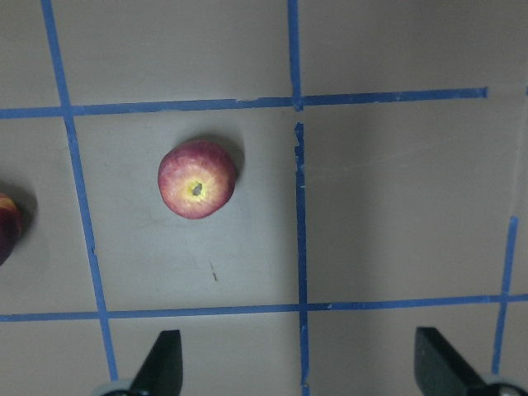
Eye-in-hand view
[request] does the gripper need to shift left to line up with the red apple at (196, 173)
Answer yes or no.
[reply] yes
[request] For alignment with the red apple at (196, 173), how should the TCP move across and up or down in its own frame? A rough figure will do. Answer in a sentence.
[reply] It's 0.08 metres left and 0.06 metres up in the gripper's frame.
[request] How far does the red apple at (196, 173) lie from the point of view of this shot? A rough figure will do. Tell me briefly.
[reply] Estimated at 0.35 metres.
